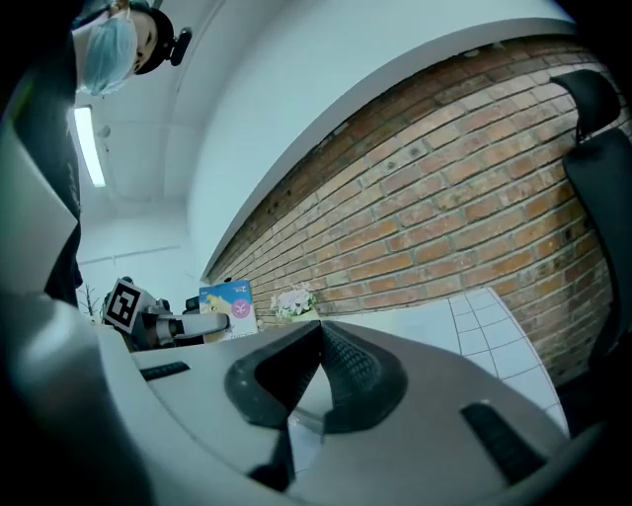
Kindly provide the distance between the point seen at (224, 305) and pixel (334, 282).
approx. 18.4 inches
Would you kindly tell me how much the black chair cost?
Sorry, the photo can't show that.
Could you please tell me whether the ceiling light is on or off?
It is on.
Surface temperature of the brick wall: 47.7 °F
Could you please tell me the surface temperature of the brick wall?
The surface temperature of the brick wall is given as 47.7 °F.
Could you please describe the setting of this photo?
It is an indoor room with white upper walls and an exposed brick wall beside a white table.
Taking the point seen at (224, 305) as the closer one, how much farther is pixel (410, 210)?
approx. 7.5 inches
